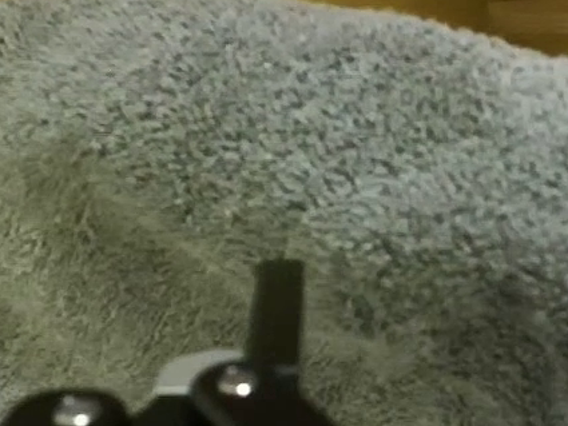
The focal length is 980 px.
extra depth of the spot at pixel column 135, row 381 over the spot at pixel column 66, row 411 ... 11.0 cm
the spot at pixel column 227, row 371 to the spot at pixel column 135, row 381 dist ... 10.6 cm
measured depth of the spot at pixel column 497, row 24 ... 102.7 cm
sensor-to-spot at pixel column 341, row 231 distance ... 18.9 cm
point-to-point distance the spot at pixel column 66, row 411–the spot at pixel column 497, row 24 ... 96.9 cm
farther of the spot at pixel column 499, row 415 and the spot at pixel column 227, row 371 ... the spot at pixel column 499, row 415
